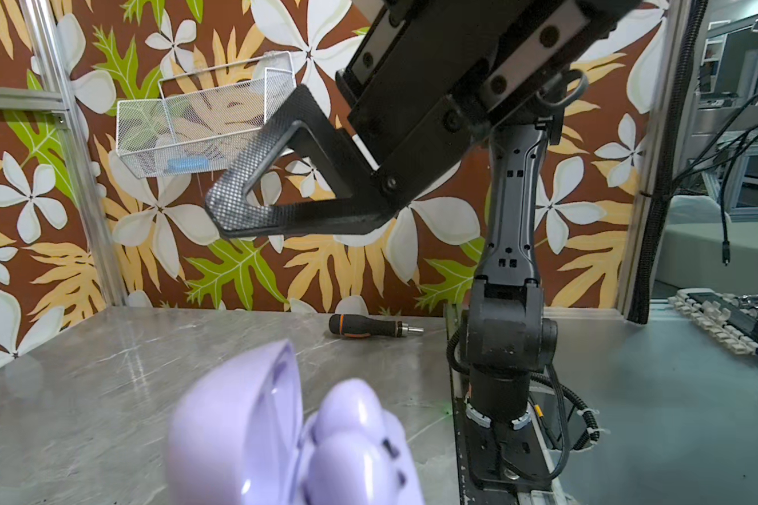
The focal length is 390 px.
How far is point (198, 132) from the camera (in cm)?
71.8
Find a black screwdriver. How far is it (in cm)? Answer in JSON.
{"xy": [345, 325], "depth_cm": 62.6}
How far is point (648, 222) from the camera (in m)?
0.573
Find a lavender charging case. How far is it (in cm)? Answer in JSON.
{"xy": [238, 444], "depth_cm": 5.3}
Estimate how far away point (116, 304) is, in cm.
87.8
